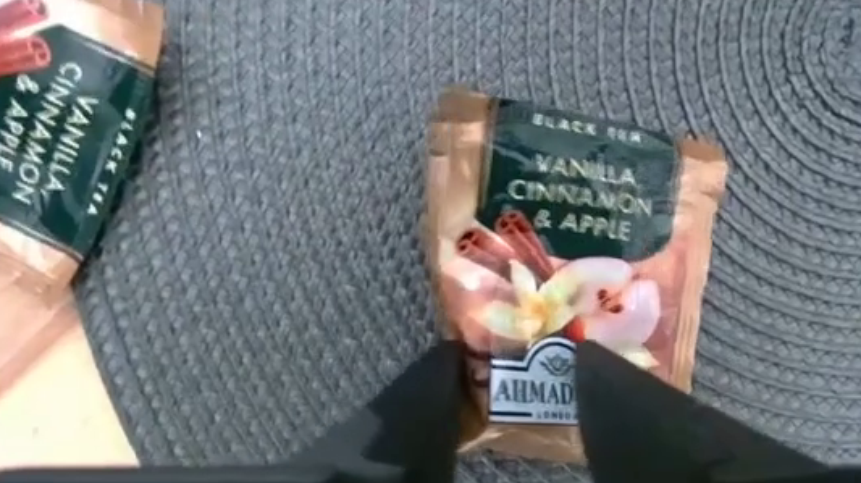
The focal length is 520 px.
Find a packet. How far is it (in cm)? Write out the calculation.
Position in the image: (572, 197)
Edge pixels: (526, 457), (584, 116)
Apparent span = √((584 − 526)² + (457 − 116)²) = 346 px
Actual span ≈ 7.1 cm
Distance = focal length × actual span ÷ apparent span = 520 × 7.1 ÷ 346 = 10.7 cm
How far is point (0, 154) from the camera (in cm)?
10.7
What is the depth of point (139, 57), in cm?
10.8
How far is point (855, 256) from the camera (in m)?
0.122
